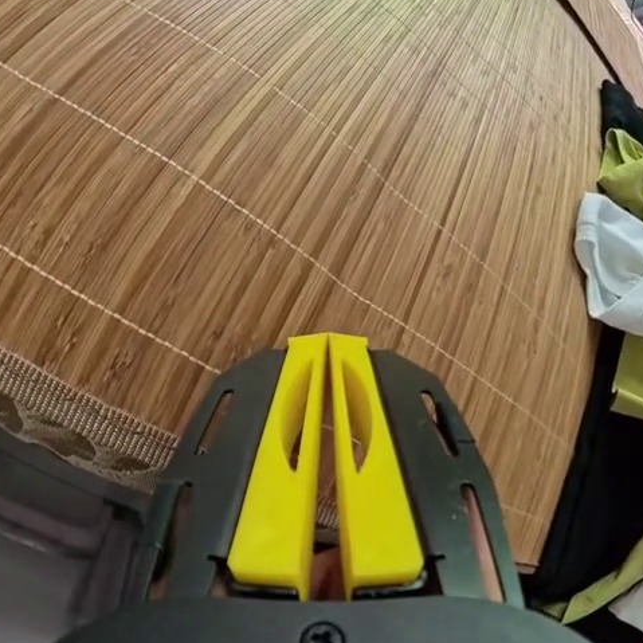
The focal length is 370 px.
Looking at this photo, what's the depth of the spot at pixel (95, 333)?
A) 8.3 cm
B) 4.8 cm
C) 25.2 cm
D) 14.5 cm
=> D) 14.5 cm
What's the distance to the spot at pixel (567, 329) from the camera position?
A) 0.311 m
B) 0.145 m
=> A) 0.311 m
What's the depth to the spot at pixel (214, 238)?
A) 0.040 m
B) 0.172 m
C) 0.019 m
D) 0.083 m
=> B) 0.172 m
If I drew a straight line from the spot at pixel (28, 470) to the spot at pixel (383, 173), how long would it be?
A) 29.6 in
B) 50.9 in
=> A) 29.6 in
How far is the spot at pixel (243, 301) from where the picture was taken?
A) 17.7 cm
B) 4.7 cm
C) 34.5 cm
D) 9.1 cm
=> A) 17.7 cm
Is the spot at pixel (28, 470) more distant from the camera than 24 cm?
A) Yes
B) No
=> A) Yes
